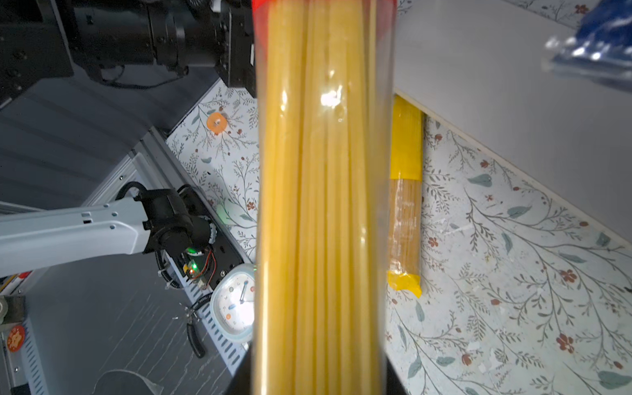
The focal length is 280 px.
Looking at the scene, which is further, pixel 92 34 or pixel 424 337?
pixel 424 337

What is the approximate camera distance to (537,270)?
1.220 feet

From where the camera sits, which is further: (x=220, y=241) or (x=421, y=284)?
(x=220, y=241)

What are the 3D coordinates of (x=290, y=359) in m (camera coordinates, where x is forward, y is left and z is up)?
(0.051, 0.004, -0.027)

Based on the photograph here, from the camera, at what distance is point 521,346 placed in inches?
14.24

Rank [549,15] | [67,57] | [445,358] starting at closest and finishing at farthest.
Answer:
[67,57] < [445,358] < [549,15]

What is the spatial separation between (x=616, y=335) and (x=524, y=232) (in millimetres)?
136

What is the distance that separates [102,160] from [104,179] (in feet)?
0.178

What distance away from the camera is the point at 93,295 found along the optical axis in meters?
0.594

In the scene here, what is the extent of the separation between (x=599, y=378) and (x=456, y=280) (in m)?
0.169

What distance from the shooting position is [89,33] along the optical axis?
0.197 meters

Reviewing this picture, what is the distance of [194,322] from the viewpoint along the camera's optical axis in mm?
507

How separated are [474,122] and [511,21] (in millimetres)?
164

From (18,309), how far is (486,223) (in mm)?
958

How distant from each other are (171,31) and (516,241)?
0.470 metres

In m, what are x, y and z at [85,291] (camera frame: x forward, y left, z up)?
(0.604, 0.488, -0.186)

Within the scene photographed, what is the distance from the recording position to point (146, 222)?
391mm

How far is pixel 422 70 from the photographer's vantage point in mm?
413

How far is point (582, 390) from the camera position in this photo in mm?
337

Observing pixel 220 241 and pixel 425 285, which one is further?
pixel 220 241

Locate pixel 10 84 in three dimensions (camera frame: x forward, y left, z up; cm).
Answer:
(18.5, 21.1, 7.4)

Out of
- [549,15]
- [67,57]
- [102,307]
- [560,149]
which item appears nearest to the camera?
[67,57]

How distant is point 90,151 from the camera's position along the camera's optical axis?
23.89 inches
